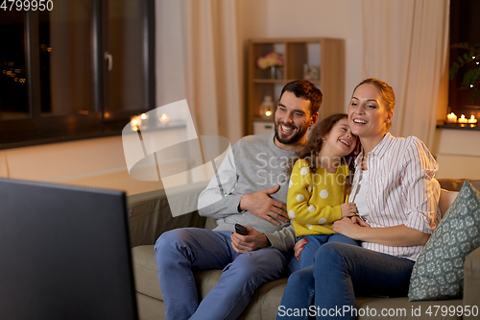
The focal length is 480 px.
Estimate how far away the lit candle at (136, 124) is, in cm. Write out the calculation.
Opposite edges: (136, 115), (136, 130)
Real size ≈ 11.2 cm
Size in the image = 130 - 115 = 15 px
Distance from the camera = focal length × real size / size in the image = 480 × 11.2 / 15 = 358.4 cm
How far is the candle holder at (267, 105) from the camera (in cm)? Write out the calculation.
Opposite edges: (269, 95), (265, 118)
Real size ≈ 20.6 cm
Size in the image = √((269 - 265)² + (118 - 95)²) = 23 px
Distance from the camera = focal length × real size / size in the image = 480 × 20.6 / 23 = 429.9 cm
